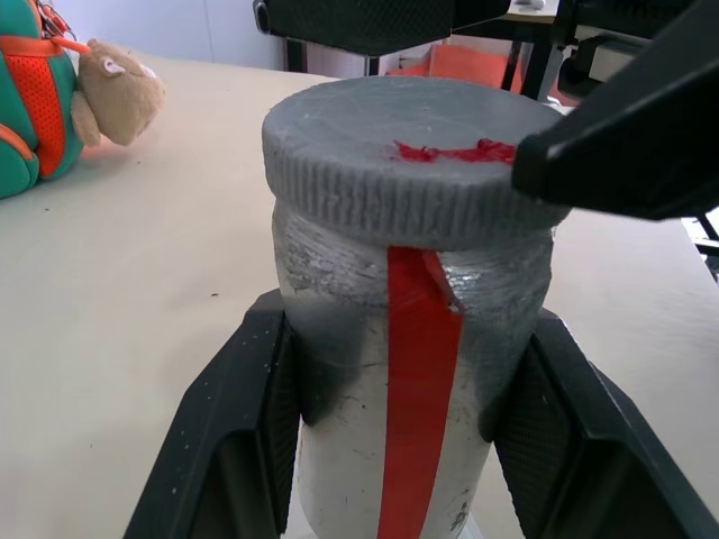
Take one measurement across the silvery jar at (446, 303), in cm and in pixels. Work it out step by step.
Real size ≈ 3.9 cm
Edges: (289, 320), (545, 293)
Size in the image = √((545 − 289)² + (320 − 293)²) = 257 px
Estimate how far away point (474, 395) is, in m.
0.07
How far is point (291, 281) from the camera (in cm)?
6.7
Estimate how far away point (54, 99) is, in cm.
37.7
